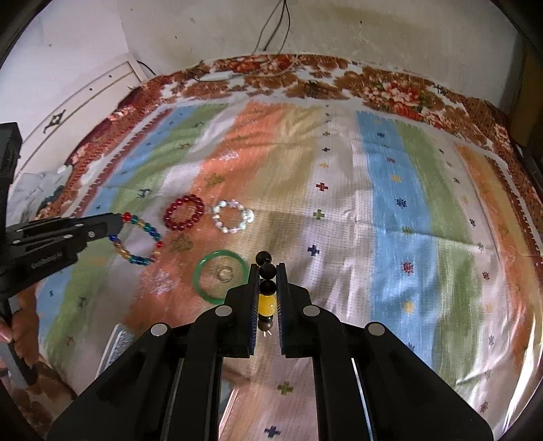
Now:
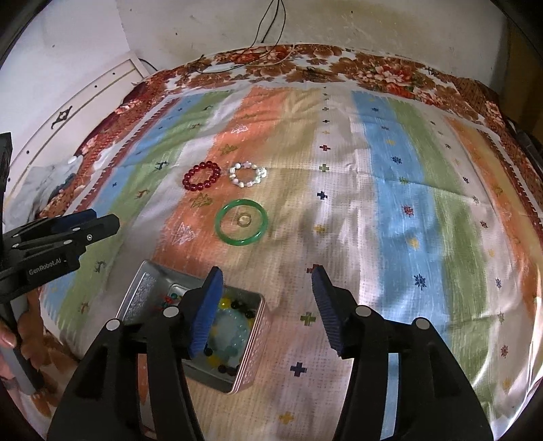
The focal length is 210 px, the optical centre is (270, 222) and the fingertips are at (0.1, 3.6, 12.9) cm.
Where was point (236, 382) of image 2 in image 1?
out of view
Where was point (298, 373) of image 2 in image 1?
[271, 435]
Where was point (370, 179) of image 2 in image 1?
[369, 231]
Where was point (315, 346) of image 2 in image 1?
[289, 414]
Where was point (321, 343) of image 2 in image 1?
[296, 412]
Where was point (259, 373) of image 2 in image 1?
[235, 430]
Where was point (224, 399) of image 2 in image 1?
out of view
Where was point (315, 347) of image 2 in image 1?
[290, 415]
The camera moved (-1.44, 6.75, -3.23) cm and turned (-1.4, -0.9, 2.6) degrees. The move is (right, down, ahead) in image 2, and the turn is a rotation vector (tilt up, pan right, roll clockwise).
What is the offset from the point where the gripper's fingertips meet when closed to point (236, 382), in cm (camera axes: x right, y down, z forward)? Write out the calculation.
In image 1: out of view, so can't triangulate
Depth ~ 12.0 cm
Right of the camera ~ -2.5 cm
Down from the camera ~ 11.9 cm
Offset = (right, down, depth) - fingertips = (-2.5, 11.9, 12.0) - (0.1, 3.6, 12.9) = (-2.6, 8.3, -0.9) cm
Between the fingers? no
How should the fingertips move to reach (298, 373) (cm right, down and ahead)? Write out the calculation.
In image 1: (271, 435)
Lens distortion: too large to triangulate
Depth ~ 16.9 cm
Right of the camera ~ 2.8 cm
Down from the camera ~ 15.2 cm
Offset = (right, down, depth) - fingertips = (2.8, 15.2, 16.9) - (0.1, 3.6, 12.9) = (2.7, 11.6, 4.0) cm
Between the fingers? no
